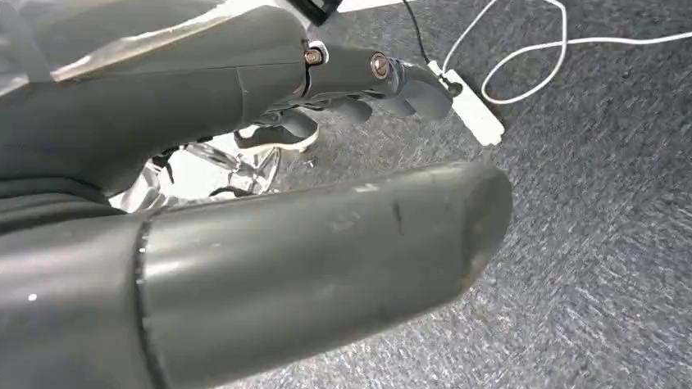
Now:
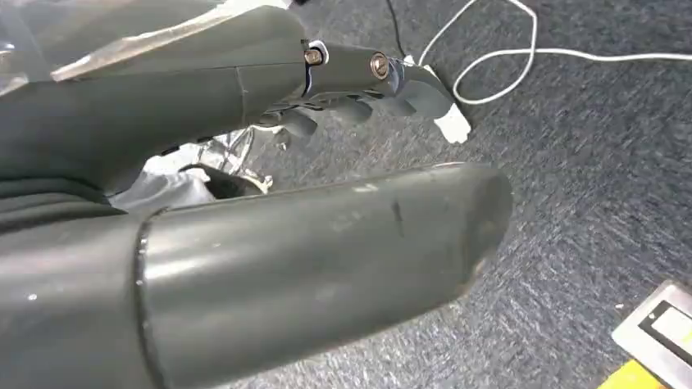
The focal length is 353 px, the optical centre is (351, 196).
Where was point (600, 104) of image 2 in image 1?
[648, 90]
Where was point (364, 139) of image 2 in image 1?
[392, 150]
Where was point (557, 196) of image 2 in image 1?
[608, 192]
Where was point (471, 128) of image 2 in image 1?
[504, 129]
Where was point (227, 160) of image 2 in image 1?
[256, 181]
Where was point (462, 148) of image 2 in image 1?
[496, 150]
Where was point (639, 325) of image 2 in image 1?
out of view
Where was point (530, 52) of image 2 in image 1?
[561, 44]
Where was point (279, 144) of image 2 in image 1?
[305, 162]
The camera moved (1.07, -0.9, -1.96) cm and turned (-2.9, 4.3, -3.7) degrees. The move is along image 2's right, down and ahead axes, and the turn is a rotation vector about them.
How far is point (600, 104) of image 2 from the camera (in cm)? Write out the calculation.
Match in image 1: (648, 90)
Lens distortion: small
Corrected for the turn = (648, 90) rotated by (2.9, -4.3, 3.7) degrees = (616, 95)
Disparity in x = 616 − 600 = 16 px
Pixels from centre = 616 − 351 = 265 px
Depth = (focal length × move right − pixels from centre × move ahead) / disparity = (353 × 1.07 − 265 × (-1.96)) / 16 = (377.71 − (-519.4)) / 16 = 897.11 / 16 = 56.1 cm
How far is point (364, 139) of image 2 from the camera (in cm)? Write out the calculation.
Match in image 1: (392, 150)
Lens distortion: small
Corrected for the turn = (392, 150) rotated by (2.9, -4.3, 3.7) degrees = (369, 134)
Disparity in x = 369 − 364 = 5 px, too small to triangulate
Depth ≈ 82.8 cm
